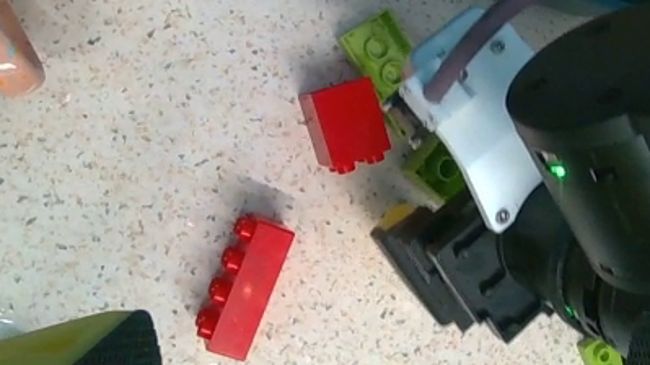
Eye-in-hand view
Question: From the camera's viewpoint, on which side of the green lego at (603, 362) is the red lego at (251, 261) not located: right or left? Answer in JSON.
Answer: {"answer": "right"}

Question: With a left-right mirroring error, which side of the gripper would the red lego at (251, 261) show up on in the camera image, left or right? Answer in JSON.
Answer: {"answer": "right"}

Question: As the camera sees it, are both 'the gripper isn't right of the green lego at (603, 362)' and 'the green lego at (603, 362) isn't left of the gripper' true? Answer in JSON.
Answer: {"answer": "yes"}

